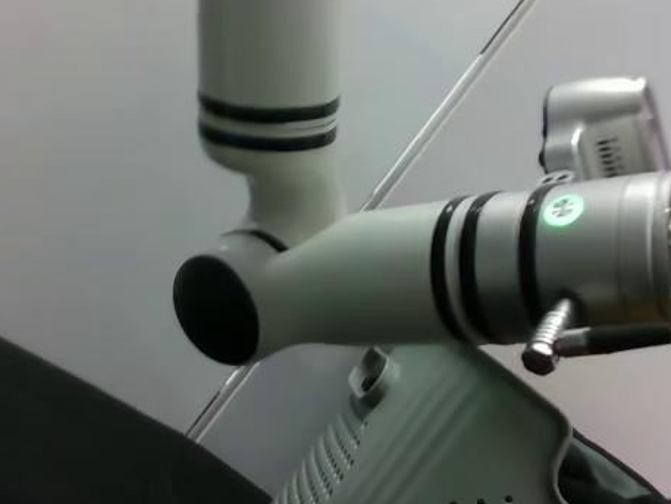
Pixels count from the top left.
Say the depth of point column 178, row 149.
0.641 meters.
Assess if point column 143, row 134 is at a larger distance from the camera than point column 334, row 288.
Yes.
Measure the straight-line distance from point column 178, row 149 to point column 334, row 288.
0.380 meters.
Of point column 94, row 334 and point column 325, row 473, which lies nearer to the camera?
Point column 325, row 473.
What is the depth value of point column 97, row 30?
0.630 meters.
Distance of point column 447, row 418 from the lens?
0.463 meters.
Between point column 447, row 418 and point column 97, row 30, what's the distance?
0.370 meters.
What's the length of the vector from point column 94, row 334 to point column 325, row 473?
0.213 meters.
